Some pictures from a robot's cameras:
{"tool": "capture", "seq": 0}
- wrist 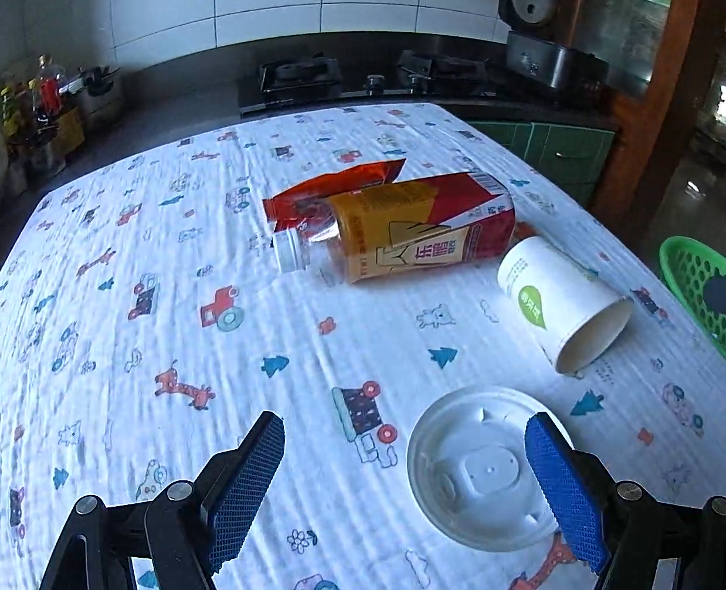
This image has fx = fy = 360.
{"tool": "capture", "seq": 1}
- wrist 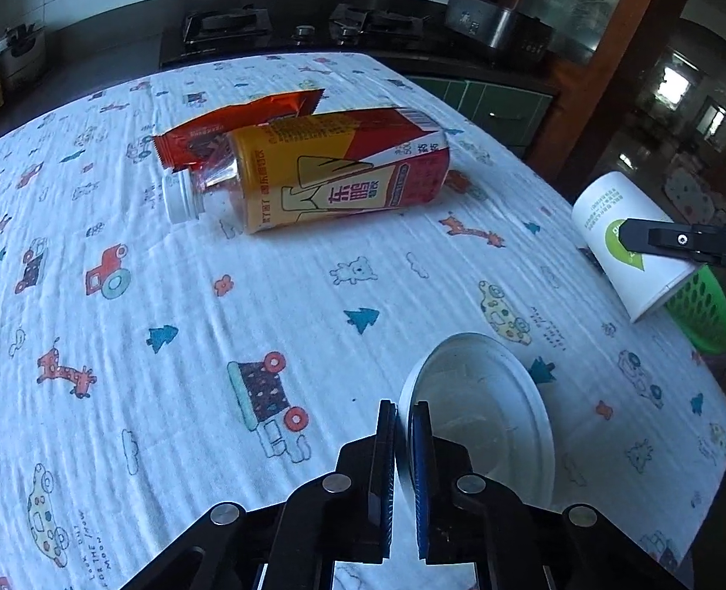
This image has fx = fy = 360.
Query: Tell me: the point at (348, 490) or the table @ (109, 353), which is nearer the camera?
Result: The point at (348, 490).
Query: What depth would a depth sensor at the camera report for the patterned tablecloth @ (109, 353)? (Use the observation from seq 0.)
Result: 22.9 centimetres.
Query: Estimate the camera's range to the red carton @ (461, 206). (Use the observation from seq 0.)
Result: 24.6 centimetres.
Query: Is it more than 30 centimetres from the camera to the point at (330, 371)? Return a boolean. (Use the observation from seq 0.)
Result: False
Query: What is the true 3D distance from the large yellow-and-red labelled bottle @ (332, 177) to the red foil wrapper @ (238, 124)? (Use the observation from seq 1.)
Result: 6.9 centimetres.
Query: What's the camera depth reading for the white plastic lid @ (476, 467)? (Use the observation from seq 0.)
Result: 17.1 centimetres.
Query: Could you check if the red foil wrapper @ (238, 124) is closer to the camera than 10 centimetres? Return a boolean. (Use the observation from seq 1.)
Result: False
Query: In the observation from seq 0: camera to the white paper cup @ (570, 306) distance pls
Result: 18.7 centimetres.
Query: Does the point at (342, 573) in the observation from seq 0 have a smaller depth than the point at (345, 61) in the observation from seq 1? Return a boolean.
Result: True
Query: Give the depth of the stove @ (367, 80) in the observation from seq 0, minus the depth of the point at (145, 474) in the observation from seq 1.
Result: 62.5 centimetres.
